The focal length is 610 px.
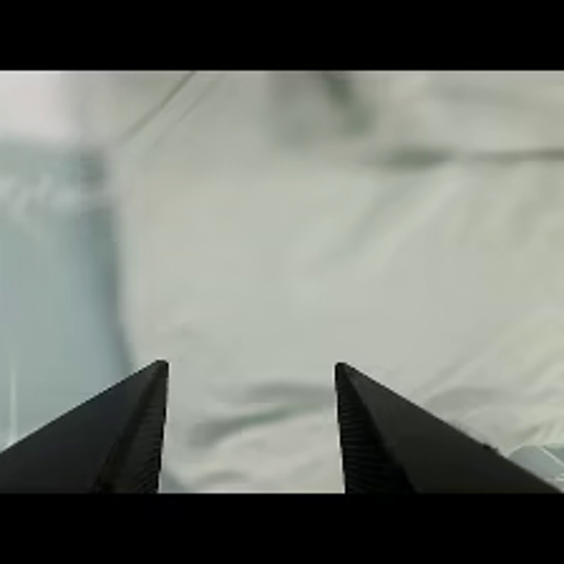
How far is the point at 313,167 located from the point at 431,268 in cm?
9.3

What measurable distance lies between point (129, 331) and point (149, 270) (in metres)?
0.028

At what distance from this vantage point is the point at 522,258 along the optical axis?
1.023ft

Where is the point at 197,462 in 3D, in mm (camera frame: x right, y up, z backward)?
(-32, -84, -299)

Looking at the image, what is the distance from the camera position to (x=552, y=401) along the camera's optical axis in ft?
1.376

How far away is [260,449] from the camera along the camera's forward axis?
0.313 metres

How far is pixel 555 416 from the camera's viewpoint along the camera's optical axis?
0.435 m

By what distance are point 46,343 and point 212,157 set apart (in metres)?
0.093

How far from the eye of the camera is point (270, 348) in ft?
0.900

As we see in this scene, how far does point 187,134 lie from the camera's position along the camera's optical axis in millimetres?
199

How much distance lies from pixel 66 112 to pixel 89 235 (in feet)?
0.143

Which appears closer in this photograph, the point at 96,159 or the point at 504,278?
the point at 96,159

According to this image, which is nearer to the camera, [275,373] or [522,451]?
[275,373]

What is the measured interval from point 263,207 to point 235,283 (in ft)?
0.112

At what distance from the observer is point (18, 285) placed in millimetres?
208

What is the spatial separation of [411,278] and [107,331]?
0.142 m

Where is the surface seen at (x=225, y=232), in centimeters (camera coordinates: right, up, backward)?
(-1.4, 2.2, -22.8)

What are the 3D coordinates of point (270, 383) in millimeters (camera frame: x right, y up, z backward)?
(4, -44, -288)

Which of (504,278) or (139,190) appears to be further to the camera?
(504,278)

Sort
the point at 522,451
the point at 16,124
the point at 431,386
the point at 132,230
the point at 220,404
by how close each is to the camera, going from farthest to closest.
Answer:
1. the point at 522,451
2. the point at 431,386
3. the point at 220,404
4. the point at 132,230
5. the point at 16,124

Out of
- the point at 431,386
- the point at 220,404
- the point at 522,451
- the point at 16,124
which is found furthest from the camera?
the point at 522,451

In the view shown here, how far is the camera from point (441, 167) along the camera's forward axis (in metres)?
0.253

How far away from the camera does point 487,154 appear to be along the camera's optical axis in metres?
0.260
